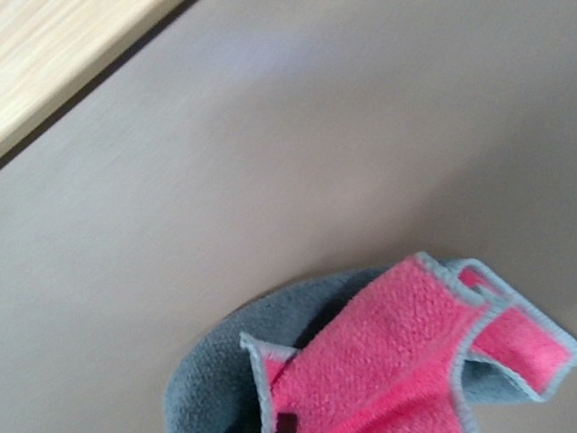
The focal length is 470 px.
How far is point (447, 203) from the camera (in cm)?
18.4
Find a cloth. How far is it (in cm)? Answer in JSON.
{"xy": [380, 355], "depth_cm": 16.2}
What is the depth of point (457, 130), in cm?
17.4
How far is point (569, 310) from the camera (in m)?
0.20
